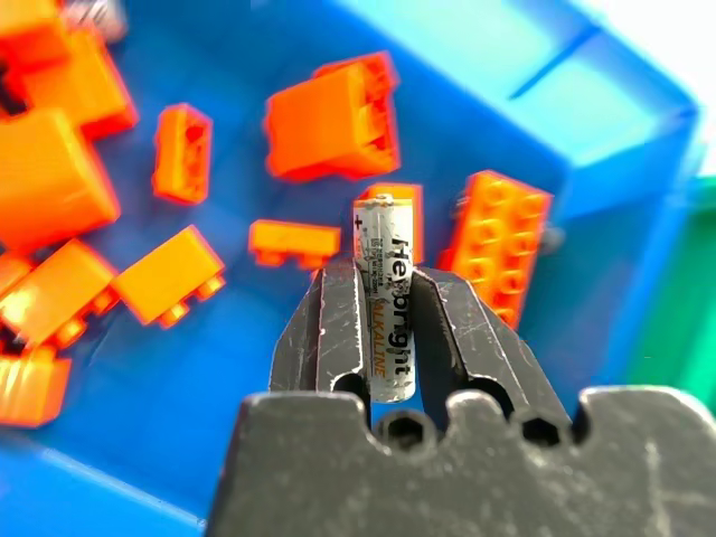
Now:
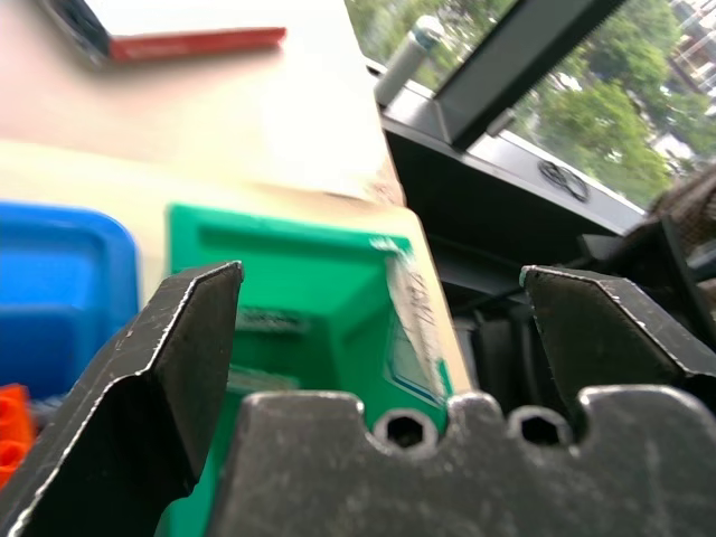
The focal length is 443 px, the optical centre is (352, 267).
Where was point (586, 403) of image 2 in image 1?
on the gripper
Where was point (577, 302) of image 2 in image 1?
on the gripper
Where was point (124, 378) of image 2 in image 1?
on the gripper
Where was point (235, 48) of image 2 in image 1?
out of view
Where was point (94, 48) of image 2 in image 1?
out of view
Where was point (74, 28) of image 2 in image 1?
out of view
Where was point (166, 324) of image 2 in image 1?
on the gripper
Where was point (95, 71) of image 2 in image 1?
out of view
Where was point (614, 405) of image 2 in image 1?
on the gripper
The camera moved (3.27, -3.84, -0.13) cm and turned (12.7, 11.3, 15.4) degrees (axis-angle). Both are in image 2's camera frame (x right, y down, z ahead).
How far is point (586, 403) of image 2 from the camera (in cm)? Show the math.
Same point in image 1: it moves with the camera, so can't triangulate
Estimated depth ≈ 5.4 cm
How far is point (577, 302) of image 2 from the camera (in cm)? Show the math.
Same point in image 1: it moves with the camera, so can't triangulate
Estimated depth ≈ 8.1 cm
